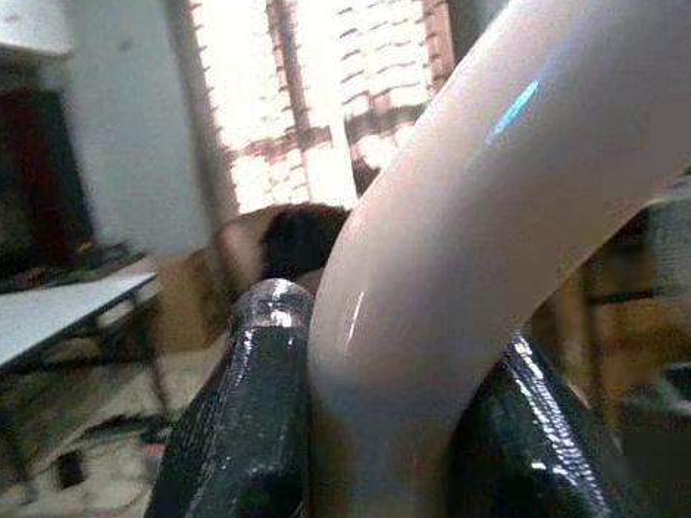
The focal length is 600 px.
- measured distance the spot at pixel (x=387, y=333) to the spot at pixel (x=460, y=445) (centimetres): 1.8
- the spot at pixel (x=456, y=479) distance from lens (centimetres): 7.0
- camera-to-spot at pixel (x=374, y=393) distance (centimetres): 6.5
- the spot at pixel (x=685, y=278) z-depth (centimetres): 100.3
